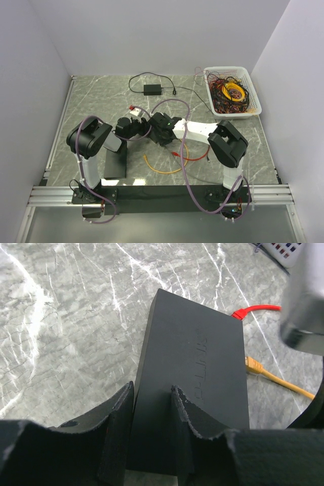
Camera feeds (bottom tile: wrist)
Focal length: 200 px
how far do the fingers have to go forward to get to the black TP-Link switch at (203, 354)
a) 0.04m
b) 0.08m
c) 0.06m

a

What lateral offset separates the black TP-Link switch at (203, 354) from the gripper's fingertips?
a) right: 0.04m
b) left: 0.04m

a

